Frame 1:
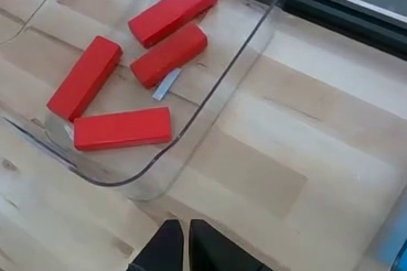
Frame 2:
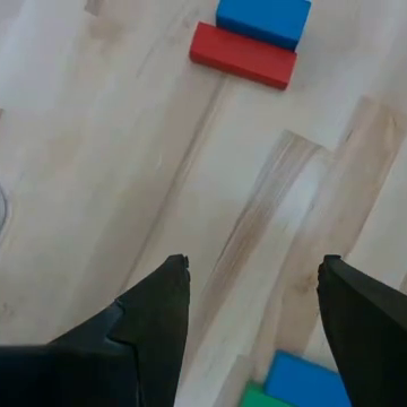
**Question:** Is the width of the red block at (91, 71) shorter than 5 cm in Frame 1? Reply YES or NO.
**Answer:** YES

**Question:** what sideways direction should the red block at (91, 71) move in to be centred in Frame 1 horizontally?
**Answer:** right

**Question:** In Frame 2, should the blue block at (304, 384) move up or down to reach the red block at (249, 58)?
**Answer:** up

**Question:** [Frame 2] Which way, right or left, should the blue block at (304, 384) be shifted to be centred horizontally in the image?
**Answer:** left

